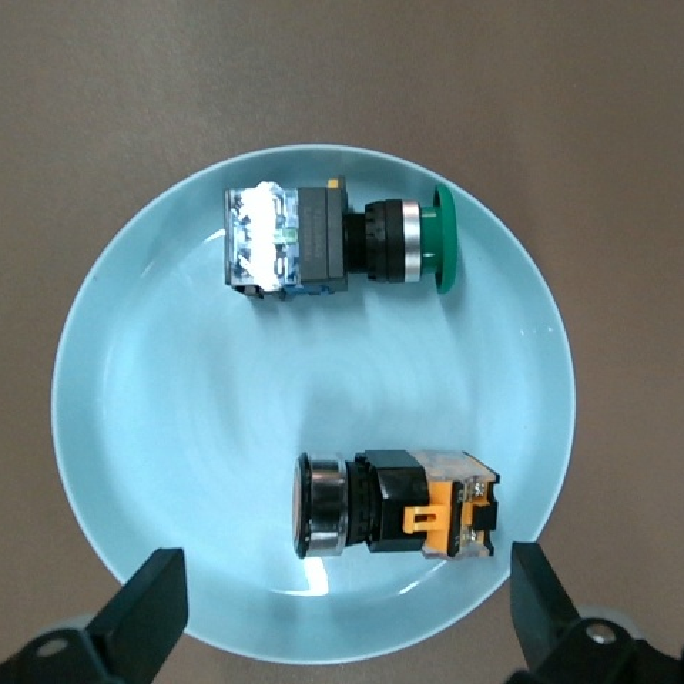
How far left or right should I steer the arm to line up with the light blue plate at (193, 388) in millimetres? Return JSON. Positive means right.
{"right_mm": -63}

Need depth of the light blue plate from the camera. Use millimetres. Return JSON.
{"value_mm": 208}

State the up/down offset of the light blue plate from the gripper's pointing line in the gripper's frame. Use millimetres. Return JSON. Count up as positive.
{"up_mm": 43}

